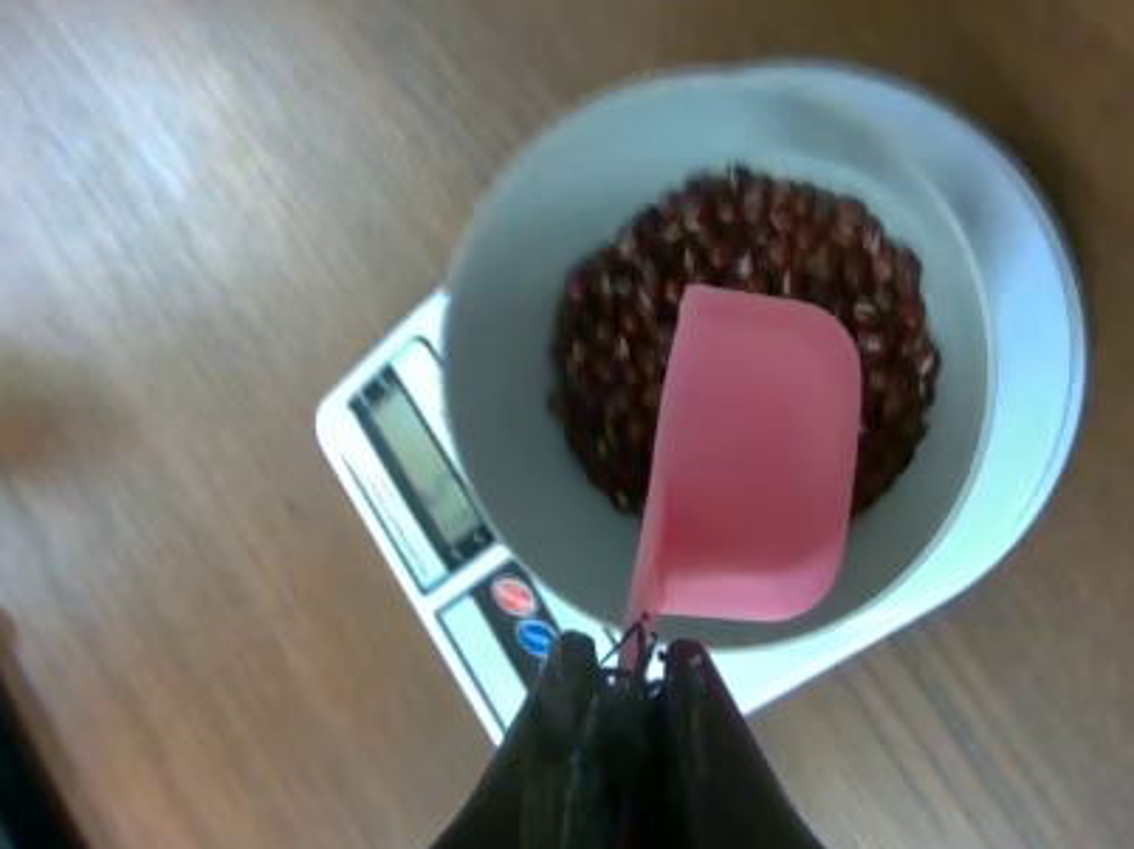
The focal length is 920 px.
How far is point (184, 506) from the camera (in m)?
0.354
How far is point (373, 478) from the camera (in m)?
0.302
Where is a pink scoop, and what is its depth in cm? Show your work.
Pixel: (746, 463)
Endpoints: (728, 620), (782, 300)
Apparent span = √((782 − 728)² + (620 − 300)²) = 325 px
Actual span ≈ 4.4 cm
Distance = focal length × actual span / apparent span = 920 × 4.4 / 325 = 12.5 cm
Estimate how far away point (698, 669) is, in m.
0.082
